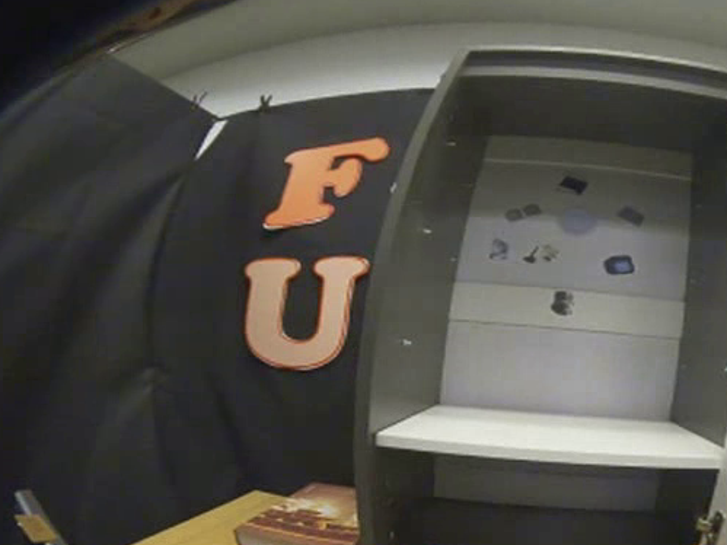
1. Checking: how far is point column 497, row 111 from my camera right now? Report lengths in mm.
724 mm.
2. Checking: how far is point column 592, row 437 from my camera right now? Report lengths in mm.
473 mm.
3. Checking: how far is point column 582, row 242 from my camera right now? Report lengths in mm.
754 mm.
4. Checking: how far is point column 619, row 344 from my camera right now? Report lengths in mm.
686 mm.
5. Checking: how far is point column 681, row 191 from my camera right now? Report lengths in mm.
709 mm.
